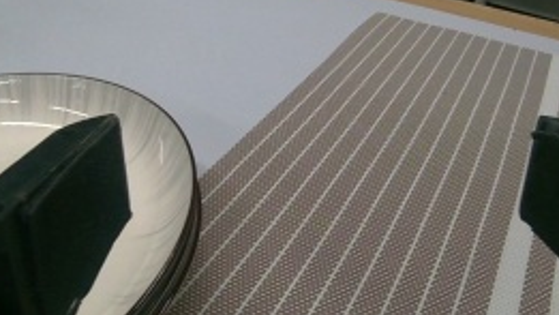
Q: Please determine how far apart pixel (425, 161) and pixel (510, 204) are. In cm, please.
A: 5 cm.
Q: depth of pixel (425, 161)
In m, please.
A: 0.26 m.
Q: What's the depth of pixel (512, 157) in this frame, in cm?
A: 27 cm.
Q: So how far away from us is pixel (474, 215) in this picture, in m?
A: 0.23 m.
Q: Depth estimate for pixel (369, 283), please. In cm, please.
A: 20 cm.
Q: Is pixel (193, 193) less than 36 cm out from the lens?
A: Yes.
